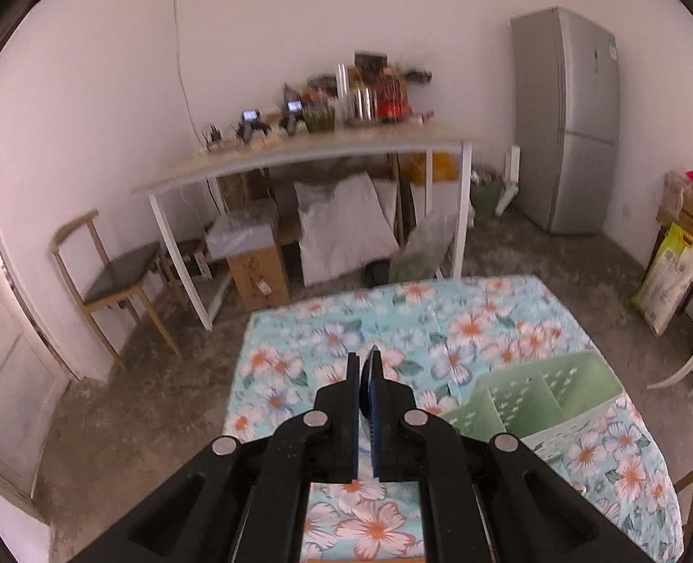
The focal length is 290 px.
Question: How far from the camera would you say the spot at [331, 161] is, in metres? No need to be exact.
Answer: 1.72

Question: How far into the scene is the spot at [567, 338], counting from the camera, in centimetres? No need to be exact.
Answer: 35

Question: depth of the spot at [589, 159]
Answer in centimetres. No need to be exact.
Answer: 125

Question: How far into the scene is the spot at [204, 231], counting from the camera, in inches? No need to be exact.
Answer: 76

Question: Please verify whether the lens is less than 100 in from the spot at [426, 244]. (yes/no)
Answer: yes

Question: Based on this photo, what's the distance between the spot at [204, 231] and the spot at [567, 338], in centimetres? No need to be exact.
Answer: 215

